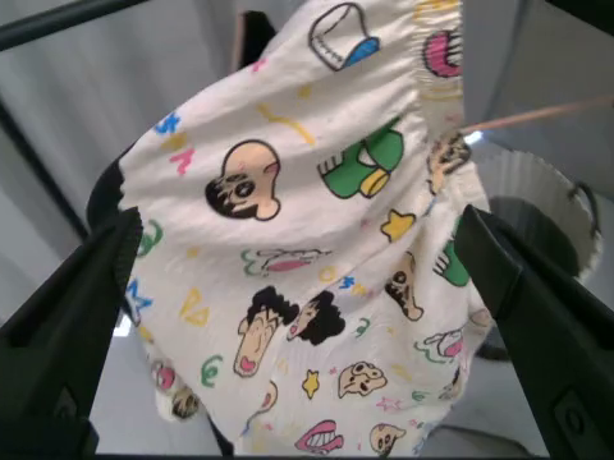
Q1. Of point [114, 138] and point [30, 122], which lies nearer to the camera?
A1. point [30, 122]

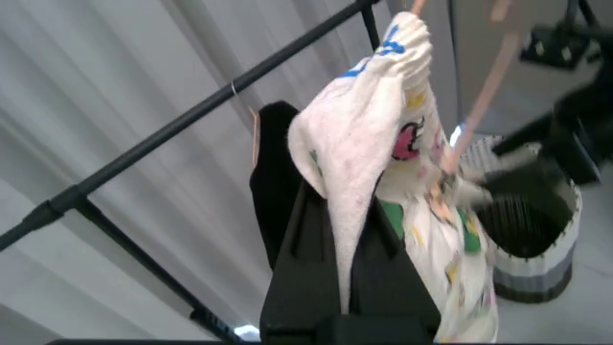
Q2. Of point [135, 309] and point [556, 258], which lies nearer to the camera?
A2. point [556, 258]

